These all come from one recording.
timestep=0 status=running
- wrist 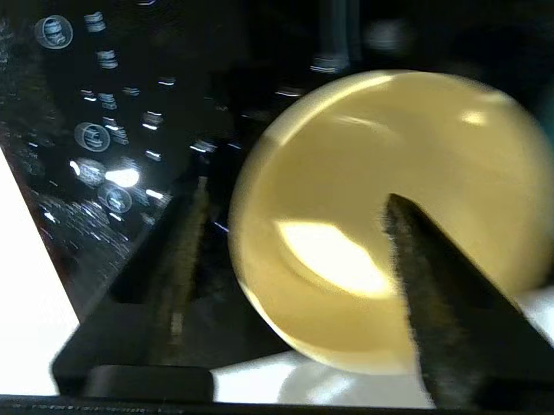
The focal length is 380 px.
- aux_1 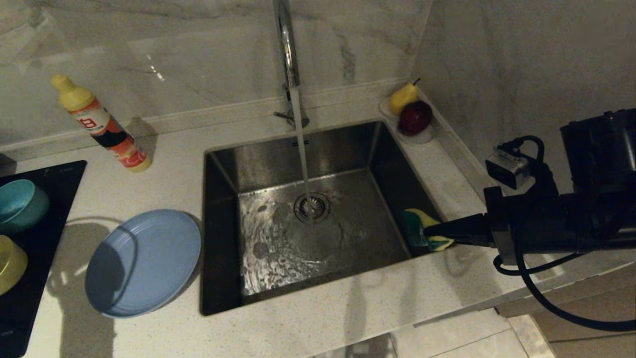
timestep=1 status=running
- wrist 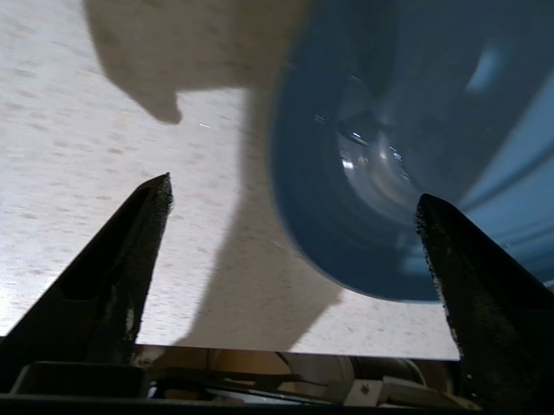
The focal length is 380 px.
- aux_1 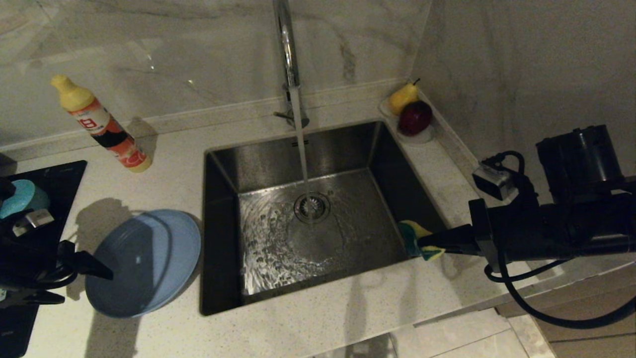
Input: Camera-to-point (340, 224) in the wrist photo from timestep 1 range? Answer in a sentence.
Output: The picture puts point (340, 224) in the wrist photo from timestep 1 at a depth of 172 millimeters.
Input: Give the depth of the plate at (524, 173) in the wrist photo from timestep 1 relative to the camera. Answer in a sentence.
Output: Along the camera's viewing axis, the plate at (524, 173) in the wrist photo from timestep 1 is 176 millimeters out.
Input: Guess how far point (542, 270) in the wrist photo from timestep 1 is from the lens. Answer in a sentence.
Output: Point (542, 270) in the wrist photo from timestep 1 has a depth from the camera of 190 millimeters.
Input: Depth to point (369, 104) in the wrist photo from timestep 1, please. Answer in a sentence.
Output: The distance between the lens and point (369, 104) in the wrist photo from timestep 1 is 146 millimeters.
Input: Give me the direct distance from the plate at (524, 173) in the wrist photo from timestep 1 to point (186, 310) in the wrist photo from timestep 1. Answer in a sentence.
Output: Measured in 3D, the distance from the plate at (524, 173) in the wrist photo from timestep 1 to point (186, 310) in the wrist photo from timestep 1 is 190 millimeters.
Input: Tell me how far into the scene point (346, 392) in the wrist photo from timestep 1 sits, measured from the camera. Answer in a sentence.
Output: Along the camera's viewing axis, point (346, 392) in the wrist photo from timestep 1 is 407 millimeters out.
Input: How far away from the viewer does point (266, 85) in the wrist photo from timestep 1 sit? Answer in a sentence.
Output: Point (266, 85) in the wrist photo from timestep 1 sits 140 millimeters from the camera.
